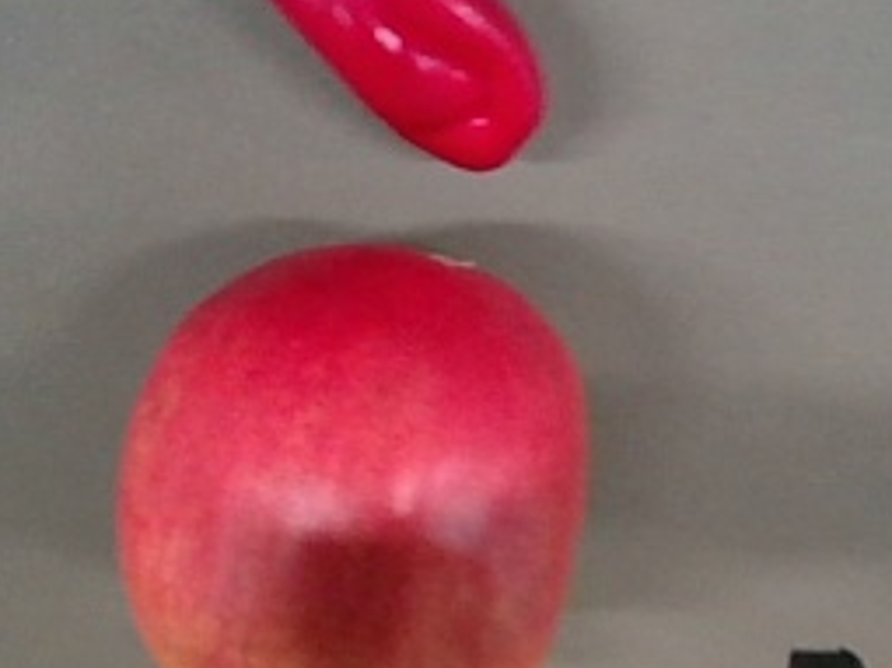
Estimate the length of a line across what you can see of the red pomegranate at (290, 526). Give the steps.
Physical size: about 7.4 cm
Edge pixels: (117, 526), (582, 526)
Apparent size = 582 - 117 = 465 px
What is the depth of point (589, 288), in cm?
24.6
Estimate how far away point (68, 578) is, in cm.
26.7
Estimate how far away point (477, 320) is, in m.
0.211
